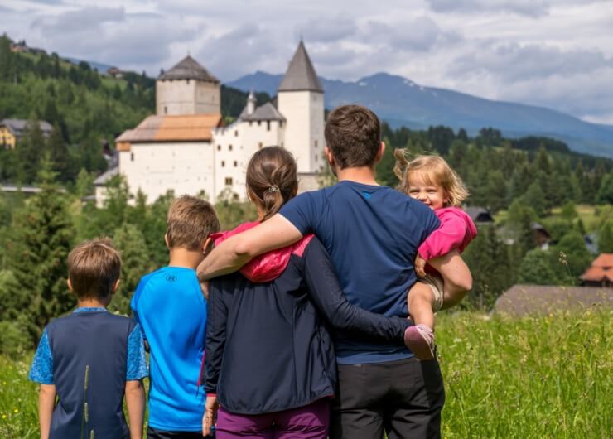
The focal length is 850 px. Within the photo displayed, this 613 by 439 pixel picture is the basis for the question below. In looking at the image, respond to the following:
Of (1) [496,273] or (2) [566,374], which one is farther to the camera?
(1) [496,273]

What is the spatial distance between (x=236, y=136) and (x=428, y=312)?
209 ft

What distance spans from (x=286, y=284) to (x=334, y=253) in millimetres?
199

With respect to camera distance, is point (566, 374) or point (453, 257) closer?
point (453, 257)

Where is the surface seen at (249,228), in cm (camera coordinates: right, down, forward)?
(-20, 3, 296)

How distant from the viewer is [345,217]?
292 cm

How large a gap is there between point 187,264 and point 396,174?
0.90 metres

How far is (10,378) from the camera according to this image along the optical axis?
5609mm

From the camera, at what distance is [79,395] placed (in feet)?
10.1

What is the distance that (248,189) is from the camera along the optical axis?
3021 millimetres

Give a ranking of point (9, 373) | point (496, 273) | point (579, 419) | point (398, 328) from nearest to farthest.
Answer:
point (398, 328) < point (579, 419) < point (9, 373) < point (496, 273)

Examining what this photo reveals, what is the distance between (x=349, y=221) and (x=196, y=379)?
2.82ft

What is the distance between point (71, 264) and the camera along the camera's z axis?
10.1 ft

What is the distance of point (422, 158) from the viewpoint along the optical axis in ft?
10.9

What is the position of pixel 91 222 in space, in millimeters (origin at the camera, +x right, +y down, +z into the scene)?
(-14433, 195, 56906)

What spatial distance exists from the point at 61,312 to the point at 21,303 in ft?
7.63

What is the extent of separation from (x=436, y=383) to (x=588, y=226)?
3079 inches

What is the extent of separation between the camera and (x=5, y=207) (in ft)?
202

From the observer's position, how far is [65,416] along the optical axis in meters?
3.09

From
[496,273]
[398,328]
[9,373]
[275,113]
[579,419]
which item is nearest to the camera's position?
[398,328]

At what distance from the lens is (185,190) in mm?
68688

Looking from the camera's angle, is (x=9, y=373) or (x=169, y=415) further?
(x=9, y=373)

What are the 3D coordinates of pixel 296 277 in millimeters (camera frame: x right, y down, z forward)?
(-33, 200, 2902)
